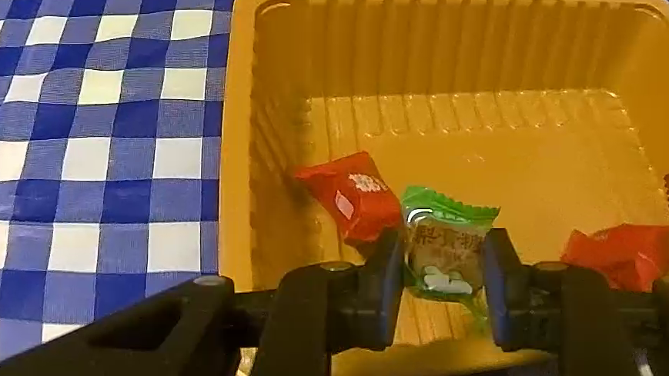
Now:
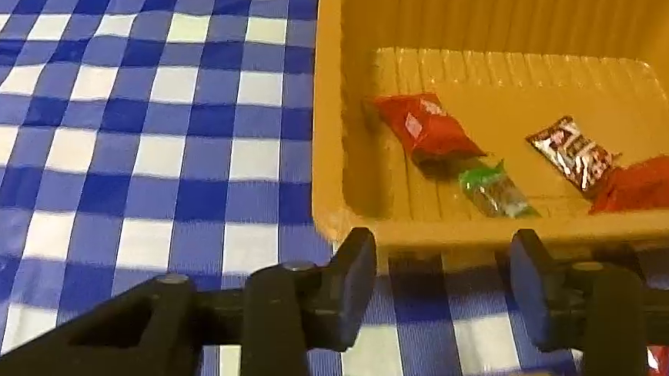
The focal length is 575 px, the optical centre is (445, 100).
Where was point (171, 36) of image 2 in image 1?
[82, 98]
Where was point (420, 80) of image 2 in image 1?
[355, 134]
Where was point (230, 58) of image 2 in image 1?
[145, 122]
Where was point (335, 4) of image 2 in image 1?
[246, 63]
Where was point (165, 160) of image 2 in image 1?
[80, 252]
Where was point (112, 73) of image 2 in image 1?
[22, 148]
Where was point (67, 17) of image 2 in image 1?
out of view
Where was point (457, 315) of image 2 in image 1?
out of view
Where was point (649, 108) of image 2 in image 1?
[616, 147]
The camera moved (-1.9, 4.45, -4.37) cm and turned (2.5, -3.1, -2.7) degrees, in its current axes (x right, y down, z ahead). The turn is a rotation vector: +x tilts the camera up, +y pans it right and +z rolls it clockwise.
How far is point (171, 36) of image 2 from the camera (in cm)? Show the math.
In image 1: (82, 98)
Lens distortion: too large to triangulate
Depth ≈ 34.9 cm
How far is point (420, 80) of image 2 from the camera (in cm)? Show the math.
In image 1: (355, 134)
Lens distortion: small
With the camera's turn undone = (355, 134) rotated by (-2.5, 3.1, 2.7) degrees = (384, 155)
Shift in y = 155 − 80 = 75 px
Pixels from centre = 155 − 100 = 55 px
Depth = (focal length × move down − pixels from centre × move ahead) ÷ shift = (575 × 4.45 − 55 × (-4.37)) ÷ 75 = (2558.75 − (-240.35)) ÷ 75 = 2799.1 ÷ 75 = 37.3 cm
